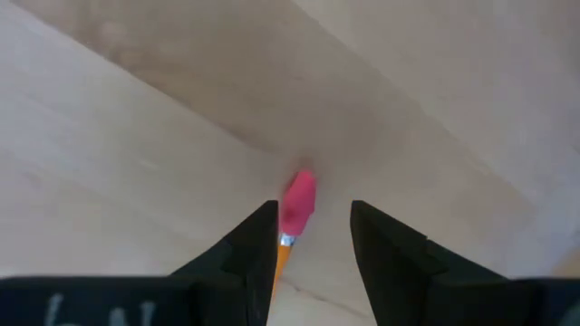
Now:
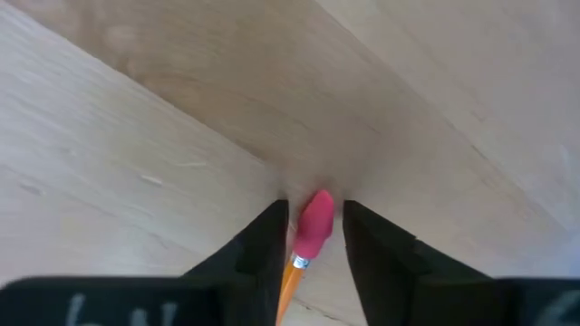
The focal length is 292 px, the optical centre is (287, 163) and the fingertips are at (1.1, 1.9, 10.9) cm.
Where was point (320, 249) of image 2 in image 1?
[305, 226]
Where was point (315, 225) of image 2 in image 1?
[299, 203]
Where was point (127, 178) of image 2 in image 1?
[122, 164]
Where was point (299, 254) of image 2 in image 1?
[285, 232]
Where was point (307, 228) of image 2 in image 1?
[292, 206]
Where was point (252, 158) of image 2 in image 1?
[238, 142]
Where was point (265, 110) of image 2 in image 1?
[249, 98]
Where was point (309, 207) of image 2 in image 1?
[292, 187]
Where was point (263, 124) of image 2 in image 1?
[247, 111]
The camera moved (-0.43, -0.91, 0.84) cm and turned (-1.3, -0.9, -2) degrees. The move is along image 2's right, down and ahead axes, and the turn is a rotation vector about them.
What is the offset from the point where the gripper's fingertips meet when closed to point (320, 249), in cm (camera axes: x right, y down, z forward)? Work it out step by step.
In image 1: (305, 226)
Lens distortion: small
Without the rotation = (305, 226) rotated by (1.3, 0.9, 2) degrees = (307, 220)
Disparity in y = 220 - 249 = -29 px
Pixels from centre = 220 - 163 = 57 px
Depth = (focal length × move down - pixels from centre × move ahead) / disparity = (292 × (-0.91) - 57 × 0.84) / (-29) = (-265.72 - 47.88) / (-29) = -313.6 / (-29) = 10.8 cm
Right of the camera = (x - centre x) × depth / focal length = (320 - 287) × 10.8 / 292 = 1.2 cm
Down from the camera = (y - centre y) × depth / focal length = (249 - 163) × 10.8 / 292 = 3.2 cm
Offset = (right, down, depth) - fingertips = (1.2, 3.2, 10.8) - (1.1, 1.9, 10.9) = (0.1, 1.3, -0.1) cm
Would the fingertips close on that exact spot? maybe
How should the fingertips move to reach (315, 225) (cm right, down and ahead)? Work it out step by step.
In image 1: (299, 203)
Lens distortion: small
Without the rotation = (299, 203) rotated by (1.3, 0.9, 2) degrees = (302, 197)
Disparity in y = 197 - 225 = -28 px
Pixels from centre = 197 - 163 = 34 px
Depth = (focal length × move down - pixels from centre × move ahead) / disparity = (292 × (-0.91) - 34 × 0.84) / (-28) = (-265.72 - 28.56) / (-28) = -294.28 / (-28) = 10.5 cm
Right of the camera = (x - centre x) × depth / focal length = (315 - 287) × 10.5 / 292 = 1.0 cm
Down from the camera = (y - centre y) × depth / focal length = (225 - 163) × 10.5 / 292 = 2.2 cm
Offset = (right, down, depth) - fingertips = (1.0, 2.2, 10.5) - (1.1, 1.9, 10.9) = (-0.1, 0.3, -0.4) cm
Would the fingertips close on that exact spot? yes
